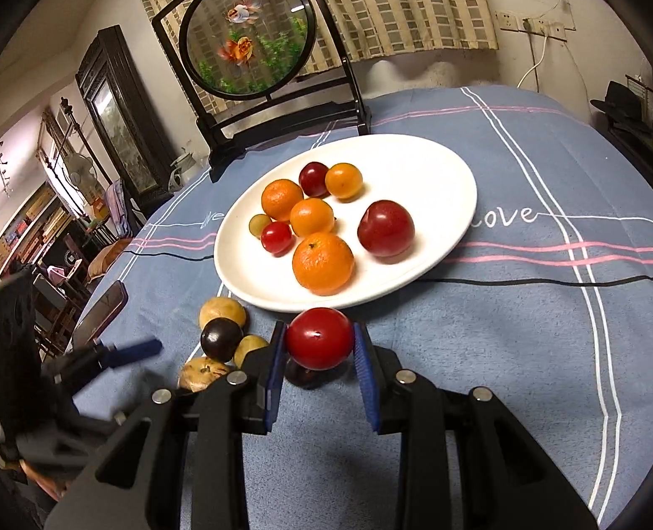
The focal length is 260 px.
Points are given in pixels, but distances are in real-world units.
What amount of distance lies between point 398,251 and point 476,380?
0.101m

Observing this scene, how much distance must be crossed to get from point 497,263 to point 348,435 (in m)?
0.149

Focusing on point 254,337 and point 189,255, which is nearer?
point 254,337

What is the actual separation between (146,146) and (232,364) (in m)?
1.596

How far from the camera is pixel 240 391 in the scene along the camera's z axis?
0.233ft

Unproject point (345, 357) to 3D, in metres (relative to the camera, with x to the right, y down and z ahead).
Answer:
(0.009, 0.042, 0.111)

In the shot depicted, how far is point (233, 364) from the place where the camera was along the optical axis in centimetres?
16.3

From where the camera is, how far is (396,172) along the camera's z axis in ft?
0.863

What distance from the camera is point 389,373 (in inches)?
3.28

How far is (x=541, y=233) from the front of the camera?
0.150m

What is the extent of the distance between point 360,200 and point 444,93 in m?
0.407

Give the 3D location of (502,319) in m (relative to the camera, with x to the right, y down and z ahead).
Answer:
(0.109, 0.033, 0.130)

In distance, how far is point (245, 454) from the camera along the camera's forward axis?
12.4 cm

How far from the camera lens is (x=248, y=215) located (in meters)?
0.289

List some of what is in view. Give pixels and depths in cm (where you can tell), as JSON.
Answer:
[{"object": "black cable", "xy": [535, 281]}, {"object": "phone", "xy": [101, 311]}, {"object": "black-framed round goldfish screen", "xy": [248, 40]}, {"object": "red plum", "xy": [319, 338], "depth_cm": 10.7}, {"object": "white oval plate", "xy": [443, 166], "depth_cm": 22.0}]

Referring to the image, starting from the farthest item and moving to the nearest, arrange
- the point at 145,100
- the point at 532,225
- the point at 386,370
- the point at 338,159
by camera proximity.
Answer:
the point at 145,100 → the point at 338,159 → the point at 532,225 → the point at 386,370

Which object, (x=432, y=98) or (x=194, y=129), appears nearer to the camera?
(x=432, y=98)

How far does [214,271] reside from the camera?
265 mm
